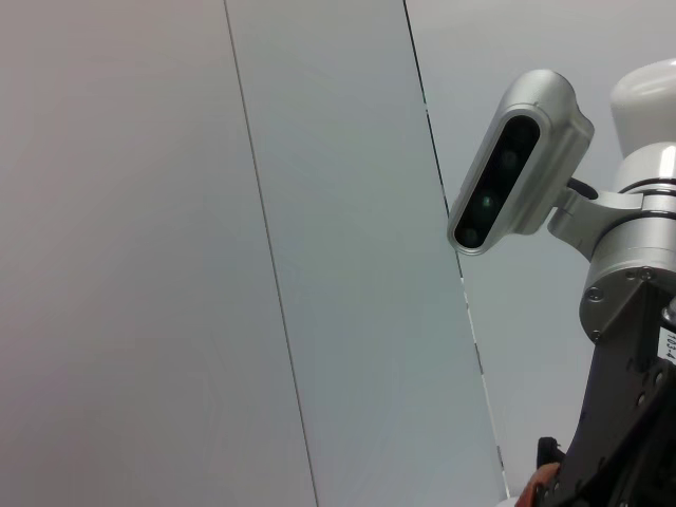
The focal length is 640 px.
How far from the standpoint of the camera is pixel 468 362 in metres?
0.859

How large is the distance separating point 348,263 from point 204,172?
0.670 feet

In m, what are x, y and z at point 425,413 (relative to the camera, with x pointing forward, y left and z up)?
(0.754, -0.110, -0.184)

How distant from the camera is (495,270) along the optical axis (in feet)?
2.847

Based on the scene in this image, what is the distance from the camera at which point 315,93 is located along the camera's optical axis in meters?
0.695

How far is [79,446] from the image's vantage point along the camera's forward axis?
42.0 cm

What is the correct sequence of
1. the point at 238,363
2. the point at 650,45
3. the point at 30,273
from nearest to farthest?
the point at 30,273 < the point at 238,363 < the point at 650,45

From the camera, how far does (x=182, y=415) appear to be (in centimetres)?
48.6

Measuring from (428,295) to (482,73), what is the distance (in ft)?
0.977

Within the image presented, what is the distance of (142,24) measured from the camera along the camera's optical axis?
1.720 feet

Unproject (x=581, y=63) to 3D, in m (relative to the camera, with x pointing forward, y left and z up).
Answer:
(0.773, -0.298, 0.229)

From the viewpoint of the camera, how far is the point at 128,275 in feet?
1.544

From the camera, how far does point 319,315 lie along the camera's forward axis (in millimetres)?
634

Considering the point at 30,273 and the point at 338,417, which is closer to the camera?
the point at 30,273

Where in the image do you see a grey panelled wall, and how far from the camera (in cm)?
(211, 254), 53.7 cm

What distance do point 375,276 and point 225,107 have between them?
0.842 feet

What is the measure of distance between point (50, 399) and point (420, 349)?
0.460 m

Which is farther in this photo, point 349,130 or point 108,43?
point 349,130
